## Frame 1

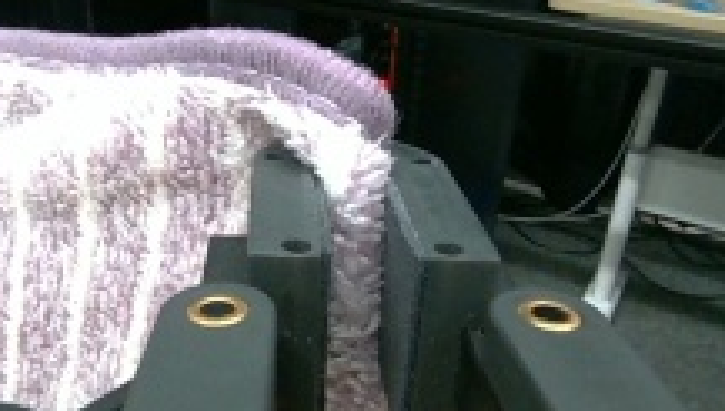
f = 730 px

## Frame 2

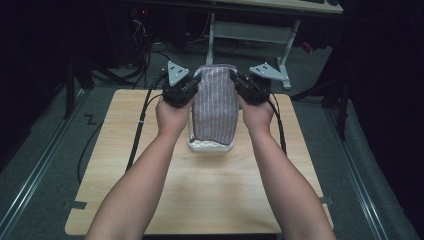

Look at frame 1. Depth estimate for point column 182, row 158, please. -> 11.6 cm.
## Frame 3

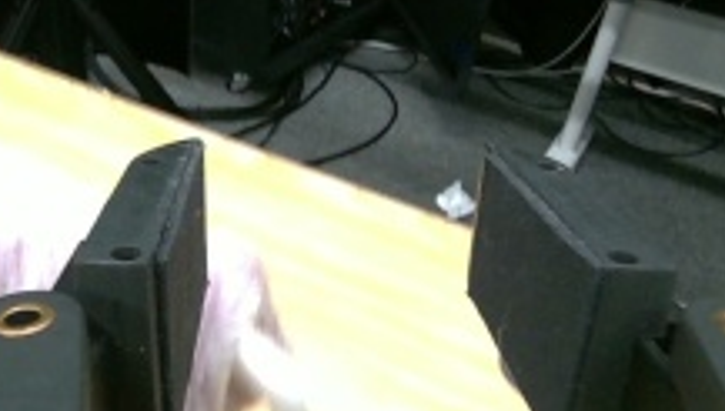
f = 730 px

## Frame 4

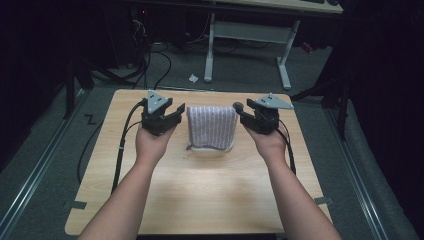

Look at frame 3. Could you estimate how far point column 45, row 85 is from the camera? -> 53.9 cm.
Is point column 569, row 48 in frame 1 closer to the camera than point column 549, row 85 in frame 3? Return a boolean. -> True
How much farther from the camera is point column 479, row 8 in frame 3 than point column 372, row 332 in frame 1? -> 139.3 cm.
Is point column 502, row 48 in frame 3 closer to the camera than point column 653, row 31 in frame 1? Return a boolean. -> False
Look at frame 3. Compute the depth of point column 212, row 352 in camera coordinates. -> 12.6 cm.
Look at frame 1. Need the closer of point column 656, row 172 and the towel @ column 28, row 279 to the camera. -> The towel @ column 28, row 279.
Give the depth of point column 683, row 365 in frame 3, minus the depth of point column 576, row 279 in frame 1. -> -168.9 cm.
